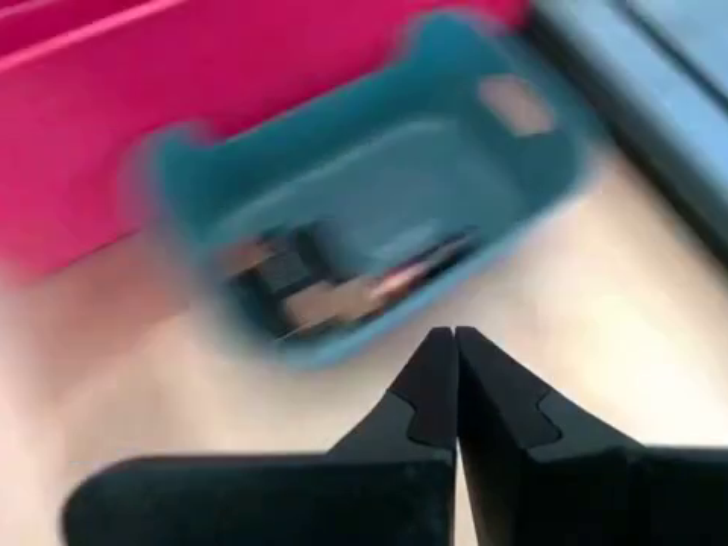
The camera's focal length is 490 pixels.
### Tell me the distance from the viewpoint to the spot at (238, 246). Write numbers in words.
Twenty-three centimetres.

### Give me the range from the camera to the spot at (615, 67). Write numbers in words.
Twenty-seven centimetres.

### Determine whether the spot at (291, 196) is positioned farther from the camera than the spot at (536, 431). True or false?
True.

